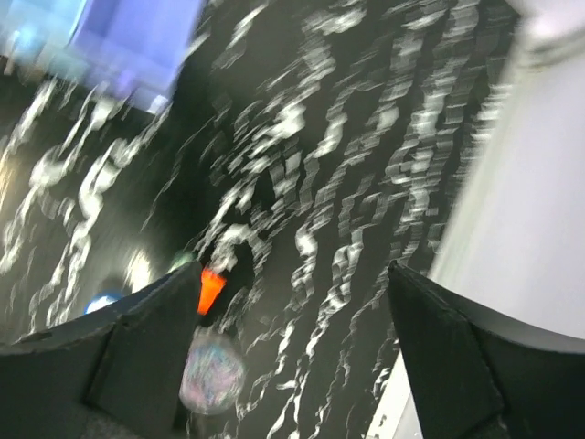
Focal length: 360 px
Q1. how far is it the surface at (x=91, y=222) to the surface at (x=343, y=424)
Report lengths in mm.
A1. Estimated: 360 millimeters.

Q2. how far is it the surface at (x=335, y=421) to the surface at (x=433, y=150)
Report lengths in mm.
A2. Estimated: 363 millimeters.

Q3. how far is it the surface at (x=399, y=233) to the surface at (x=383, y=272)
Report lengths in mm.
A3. Estimated: 54 millimeters.

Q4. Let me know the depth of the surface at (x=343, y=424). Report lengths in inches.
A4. It's 16.8 inches away.

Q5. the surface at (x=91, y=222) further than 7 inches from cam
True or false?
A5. true

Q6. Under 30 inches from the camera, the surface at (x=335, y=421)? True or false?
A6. true

